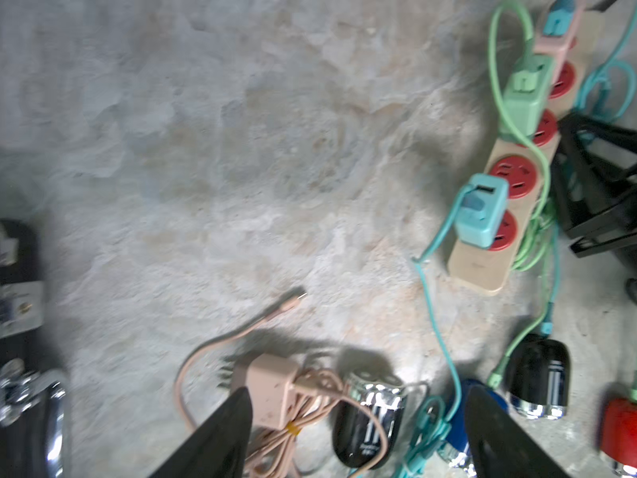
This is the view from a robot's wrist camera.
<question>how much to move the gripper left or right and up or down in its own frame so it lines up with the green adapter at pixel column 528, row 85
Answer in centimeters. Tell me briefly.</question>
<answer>Shift 13 cm right and 10 cm up.</answer>
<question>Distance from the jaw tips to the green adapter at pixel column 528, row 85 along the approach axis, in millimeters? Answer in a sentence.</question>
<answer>In the pointing direction, the distance still to close between the jaws and the green adapter at pixel column 528, row 85 is 170 mm.</answer>
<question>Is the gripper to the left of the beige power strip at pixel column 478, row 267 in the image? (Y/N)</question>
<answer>Y</answer>
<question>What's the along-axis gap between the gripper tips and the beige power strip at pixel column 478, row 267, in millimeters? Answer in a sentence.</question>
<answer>Ignoring sideways offset, the beige power strip at pixel column 478, row 267 is ahead of the fingertips along the gripper's axis by 130 mm.</answer>
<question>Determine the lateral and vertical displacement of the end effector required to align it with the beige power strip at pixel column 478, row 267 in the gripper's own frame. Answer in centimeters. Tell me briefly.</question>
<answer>You'd move 10 cm right and 3 cm down.</answer>
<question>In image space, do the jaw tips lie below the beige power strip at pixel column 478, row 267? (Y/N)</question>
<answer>Y.</answer>
